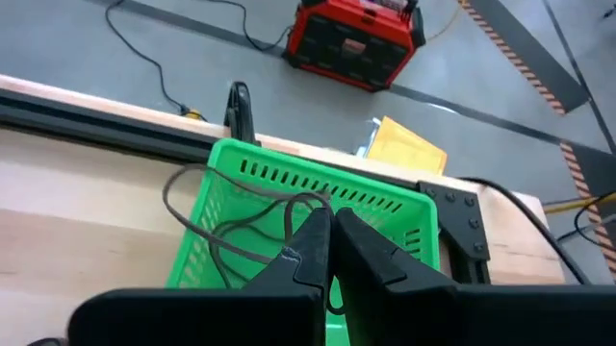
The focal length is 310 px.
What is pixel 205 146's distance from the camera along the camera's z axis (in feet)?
0.755

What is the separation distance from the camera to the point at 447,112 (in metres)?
1.717

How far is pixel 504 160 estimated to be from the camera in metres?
1.695

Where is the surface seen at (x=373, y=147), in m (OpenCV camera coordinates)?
(0.259, -0.087, 1.203)

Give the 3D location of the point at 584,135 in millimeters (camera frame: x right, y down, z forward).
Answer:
(1846, -232, 2056)

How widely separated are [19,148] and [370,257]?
24.7 cm

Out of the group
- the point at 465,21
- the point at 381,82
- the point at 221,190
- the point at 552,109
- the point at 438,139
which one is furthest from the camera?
the point at 465,21

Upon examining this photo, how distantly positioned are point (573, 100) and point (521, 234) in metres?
2.618

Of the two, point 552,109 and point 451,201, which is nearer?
point 451,201

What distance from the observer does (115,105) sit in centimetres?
23.0

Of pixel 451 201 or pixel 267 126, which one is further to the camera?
pixel 267 126

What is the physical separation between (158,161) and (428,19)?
2350mm

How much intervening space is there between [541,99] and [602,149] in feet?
1.621

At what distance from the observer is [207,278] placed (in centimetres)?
20.1

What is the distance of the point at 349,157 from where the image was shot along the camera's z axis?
281 millimetres

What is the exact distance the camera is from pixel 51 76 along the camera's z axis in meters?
1.116

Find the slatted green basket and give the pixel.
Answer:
[373, 223]

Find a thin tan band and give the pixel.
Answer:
(241, 251)

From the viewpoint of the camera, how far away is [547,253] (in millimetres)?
306
